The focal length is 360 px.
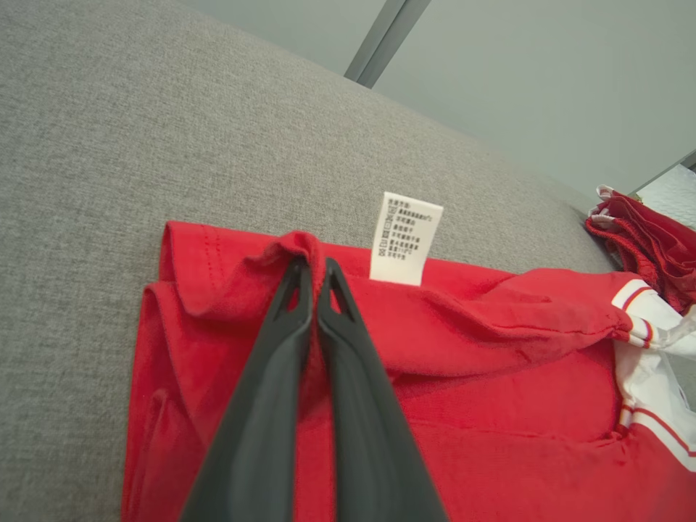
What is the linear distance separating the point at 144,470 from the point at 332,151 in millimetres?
192

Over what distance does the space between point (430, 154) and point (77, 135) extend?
251mm

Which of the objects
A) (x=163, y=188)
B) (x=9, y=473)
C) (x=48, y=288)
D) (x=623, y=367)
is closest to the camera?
(x=9, y=473)

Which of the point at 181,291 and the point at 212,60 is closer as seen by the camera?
the point at 181,291

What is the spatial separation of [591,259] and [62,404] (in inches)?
16.38

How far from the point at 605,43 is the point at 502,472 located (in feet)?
2.741

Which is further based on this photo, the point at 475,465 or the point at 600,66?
the point at 600,66

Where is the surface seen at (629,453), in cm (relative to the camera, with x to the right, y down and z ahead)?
(15.6, 10.7, 21.3)

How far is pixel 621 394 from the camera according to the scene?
244mm

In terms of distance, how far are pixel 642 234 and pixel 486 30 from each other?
0.455 metres

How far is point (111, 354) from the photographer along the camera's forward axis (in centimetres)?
10.2

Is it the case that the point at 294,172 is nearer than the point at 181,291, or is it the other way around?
the point at 181,291

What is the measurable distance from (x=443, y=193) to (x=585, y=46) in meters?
0.658

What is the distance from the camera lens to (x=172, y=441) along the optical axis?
0.325 feet

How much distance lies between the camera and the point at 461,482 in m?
0.149

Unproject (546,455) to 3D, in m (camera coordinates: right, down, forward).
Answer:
(0.094, 0.093, 0.180)

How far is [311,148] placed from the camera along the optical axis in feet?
0.712

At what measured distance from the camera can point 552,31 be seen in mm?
656

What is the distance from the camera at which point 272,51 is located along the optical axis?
0.278m

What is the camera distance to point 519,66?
701 millimetres

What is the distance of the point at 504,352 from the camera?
0.183 m

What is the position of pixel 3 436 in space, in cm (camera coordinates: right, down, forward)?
(-8.8, 4.6, 7.9)

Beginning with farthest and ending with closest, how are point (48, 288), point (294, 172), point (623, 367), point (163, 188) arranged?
point (623, 367), point (294, 172), point (163, 188), point (48, 288)
